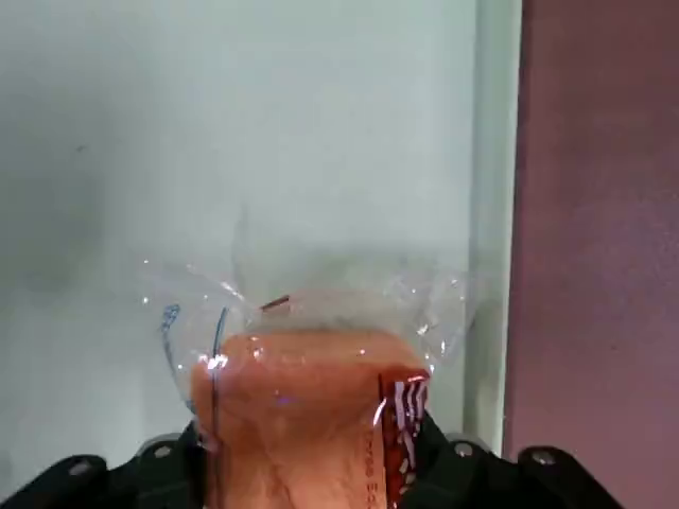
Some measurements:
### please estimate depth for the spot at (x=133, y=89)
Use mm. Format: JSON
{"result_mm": 160}

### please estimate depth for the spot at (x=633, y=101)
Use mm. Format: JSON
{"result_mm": 154}

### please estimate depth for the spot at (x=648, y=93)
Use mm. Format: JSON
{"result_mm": 153}

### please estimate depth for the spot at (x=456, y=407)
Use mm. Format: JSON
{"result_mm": 170}

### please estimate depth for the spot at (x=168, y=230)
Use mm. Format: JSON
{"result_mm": 167}

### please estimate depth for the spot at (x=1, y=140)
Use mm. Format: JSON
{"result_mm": 165}

